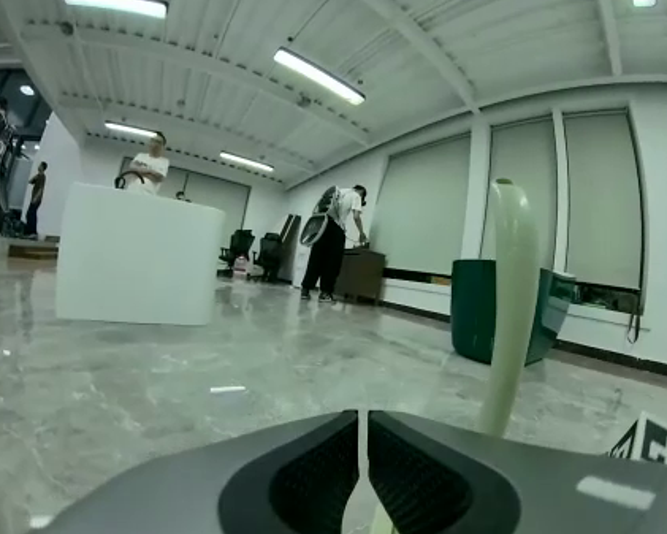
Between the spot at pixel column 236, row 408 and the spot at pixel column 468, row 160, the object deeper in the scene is the spot at pixel column 468, row 160.
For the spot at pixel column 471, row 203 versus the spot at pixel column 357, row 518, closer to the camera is the spot at pixel column 357, row 518.
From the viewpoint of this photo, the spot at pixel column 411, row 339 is 139 cm away.
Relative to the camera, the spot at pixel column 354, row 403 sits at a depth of 55 cm.
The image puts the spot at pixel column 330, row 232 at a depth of 291 cm.
